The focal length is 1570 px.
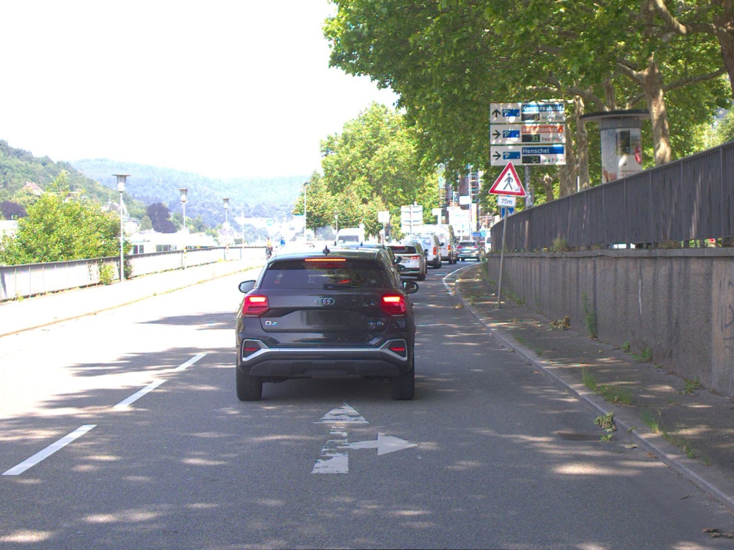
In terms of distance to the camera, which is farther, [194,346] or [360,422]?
[194,346]

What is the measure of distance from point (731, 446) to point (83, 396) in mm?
7368

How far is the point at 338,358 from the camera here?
15.0 m

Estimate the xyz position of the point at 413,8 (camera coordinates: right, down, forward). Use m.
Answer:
(1.12, -6.39, 37.80)

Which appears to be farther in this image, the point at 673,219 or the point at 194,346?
the point at 194,346

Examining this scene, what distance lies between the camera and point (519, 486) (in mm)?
10031

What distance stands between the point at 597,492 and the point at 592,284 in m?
15.9

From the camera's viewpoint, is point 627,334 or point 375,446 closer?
point 375,446

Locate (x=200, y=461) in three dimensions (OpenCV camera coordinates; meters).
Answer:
(-1.19, 1.32, 11.25)

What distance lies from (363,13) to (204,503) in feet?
98.1

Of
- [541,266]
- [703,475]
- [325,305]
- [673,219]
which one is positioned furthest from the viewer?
[541,266]

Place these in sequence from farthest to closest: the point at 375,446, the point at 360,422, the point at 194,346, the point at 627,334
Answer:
the point at 194,346
the point at 627,334
the point at 360,422
the point at 375,446

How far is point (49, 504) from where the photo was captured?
923 centimetres

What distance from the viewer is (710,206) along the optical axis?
16804 mm

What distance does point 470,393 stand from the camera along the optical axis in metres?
16.2

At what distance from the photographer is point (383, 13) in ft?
126

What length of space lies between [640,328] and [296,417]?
7676mm

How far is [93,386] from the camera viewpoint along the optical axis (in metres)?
17.3

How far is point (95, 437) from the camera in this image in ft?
41.2

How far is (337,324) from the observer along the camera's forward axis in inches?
581

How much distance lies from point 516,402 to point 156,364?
20.8 ft

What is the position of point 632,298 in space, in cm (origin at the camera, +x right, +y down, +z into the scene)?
(358, 32, 2119)

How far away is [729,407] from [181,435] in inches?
191
